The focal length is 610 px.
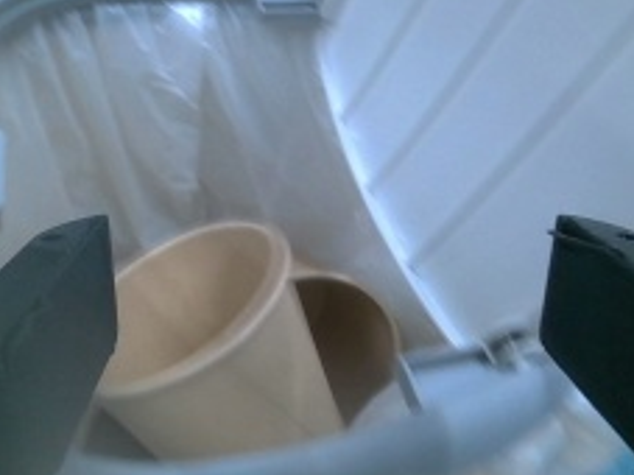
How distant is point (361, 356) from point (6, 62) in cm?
17.4

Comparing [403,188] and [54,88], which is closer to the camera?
[403,188]

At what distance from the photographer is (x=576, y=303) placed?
92mm

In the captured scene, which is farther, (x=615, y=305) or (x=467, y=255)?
(x=467, y=255)

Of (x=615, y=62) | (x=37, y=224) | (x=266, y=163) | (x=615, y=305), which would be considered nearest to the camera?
(x=615, y=305)

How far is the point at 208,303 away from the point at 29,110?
9.7 cm

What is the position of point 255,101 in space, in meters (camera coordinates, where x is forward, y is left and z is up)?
(0.251, 0.026, 0.057)

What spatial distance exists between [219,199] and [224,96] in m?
0.06

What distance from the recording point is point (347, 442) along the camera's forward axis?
12.3 cm

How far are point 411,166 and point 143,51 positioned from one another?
11.3 cm

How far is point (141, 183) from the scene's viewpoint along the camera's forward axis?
273 millimetres

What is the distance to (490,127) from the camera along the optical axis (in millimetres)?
163

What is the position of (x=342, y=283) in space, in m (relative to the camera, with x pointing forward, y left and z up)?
(0.243, -0.010, -0.018)

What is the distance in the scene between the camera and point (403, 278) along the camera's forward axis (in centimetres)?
18.6

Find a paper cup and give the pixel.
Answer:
[208,342]

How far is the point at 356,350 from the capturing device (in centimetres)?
25.6

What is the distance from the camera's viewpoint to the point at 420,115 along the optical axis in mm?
187

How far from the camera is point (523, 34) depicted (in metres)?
0.15
